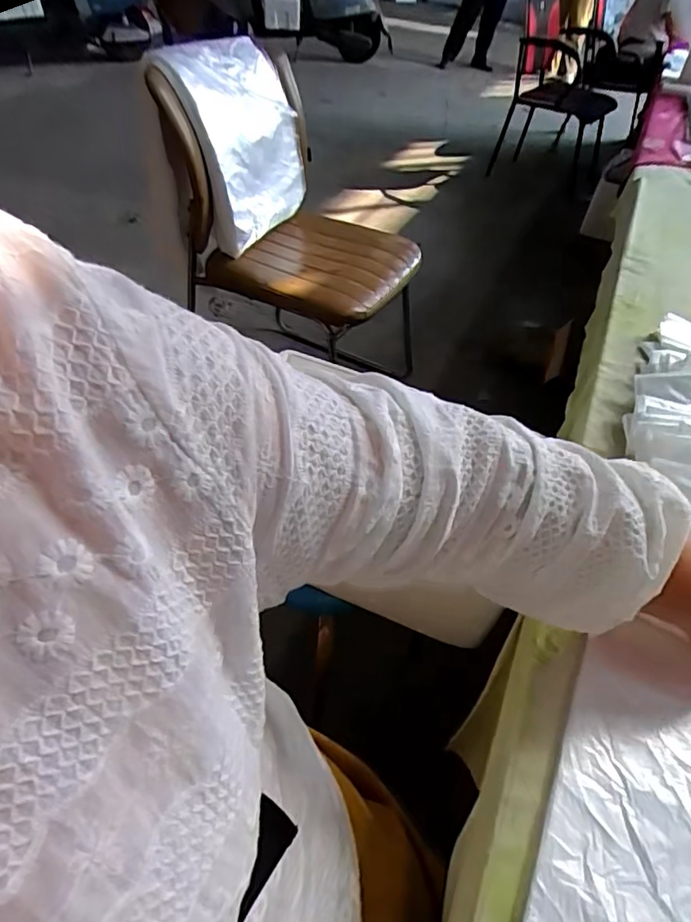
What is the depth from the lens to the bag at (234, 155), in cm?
120.3
